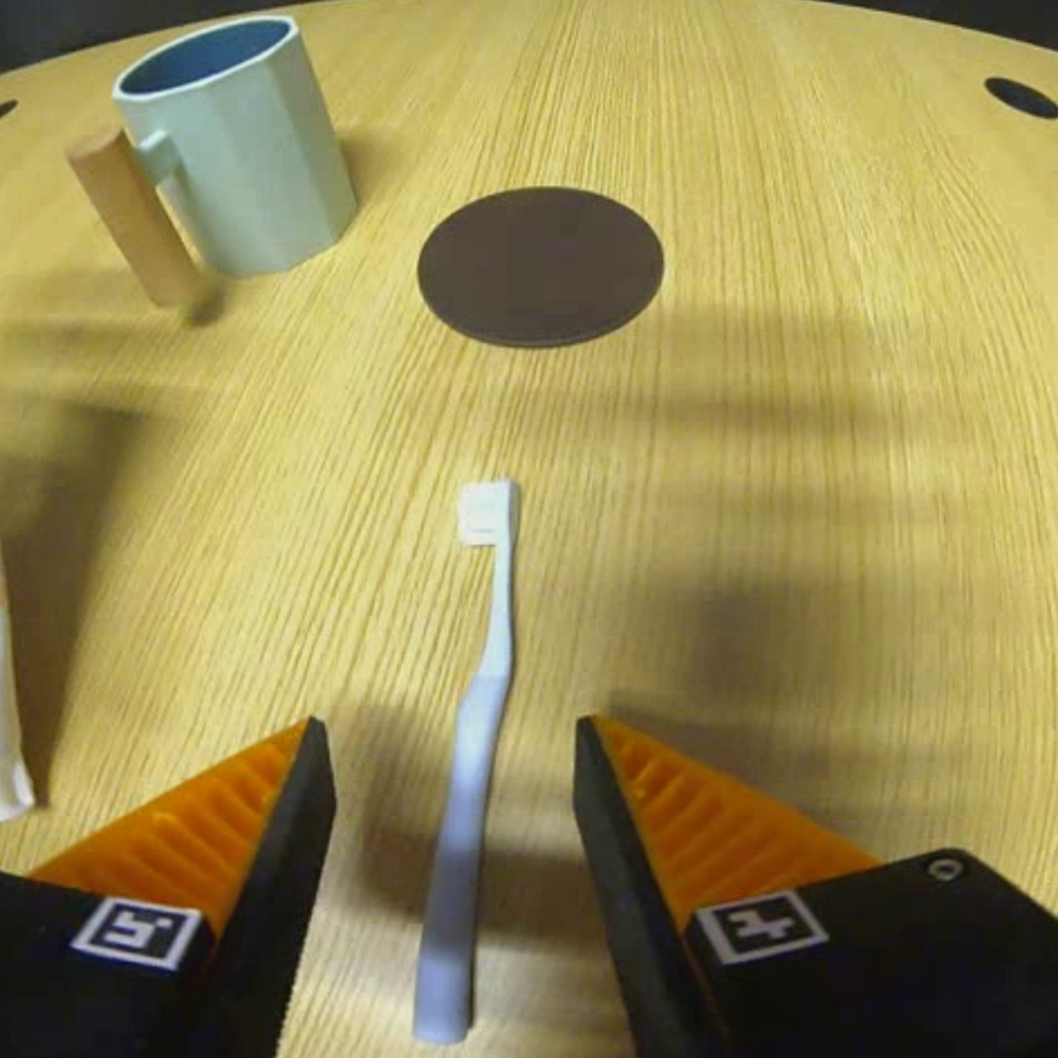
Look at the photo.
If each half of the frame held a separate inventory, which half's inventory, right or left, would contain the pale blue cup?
left

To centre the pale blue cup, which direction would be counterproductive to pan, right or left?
right

